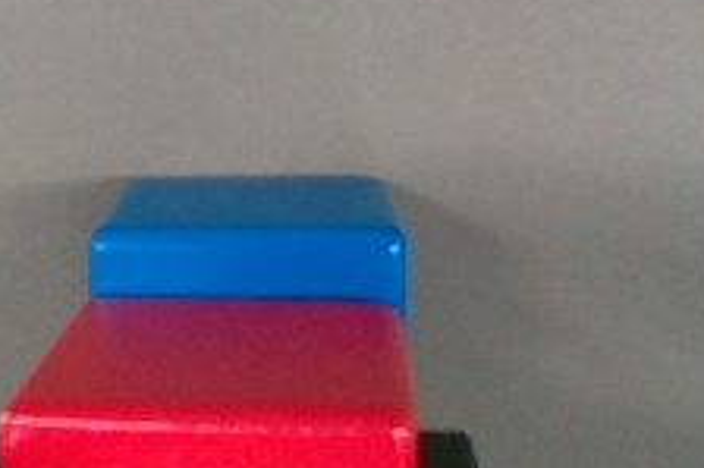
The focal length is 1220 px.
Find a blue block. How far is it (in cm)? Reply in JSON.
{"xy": [249, 240], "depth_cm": 19.0}
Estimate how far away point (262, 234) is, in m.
0.191
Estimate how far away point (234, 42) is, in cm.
23.3
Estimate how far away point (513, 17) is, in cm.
23.3
